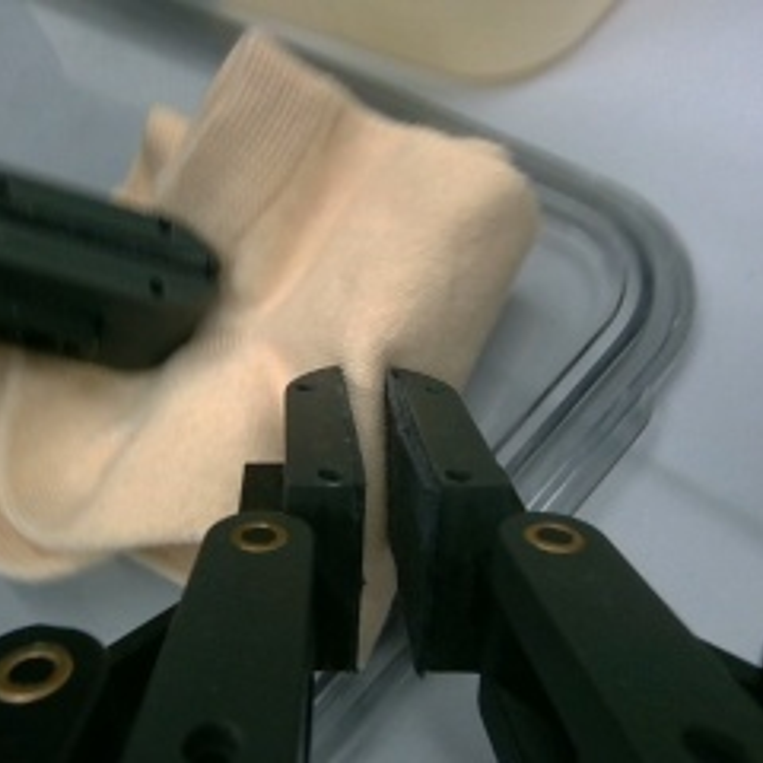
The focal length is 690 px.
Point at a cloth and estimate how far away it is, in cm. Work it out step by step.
Pixel: (364, 214)
Endpoints: (136, 551), (321, 77)
Apparent span = √((321 - 136)² + (551 - 77)²) = 509 px
Actual span ≈ 7.1 cm
Distance from the camera = focal length · actual span / apparent span = 690 · 7.1 / 509 = 9.6 cm
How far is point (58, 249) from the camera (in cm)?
9.4
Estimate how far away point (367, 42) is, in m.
0.172
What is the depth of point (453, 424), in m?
0.080
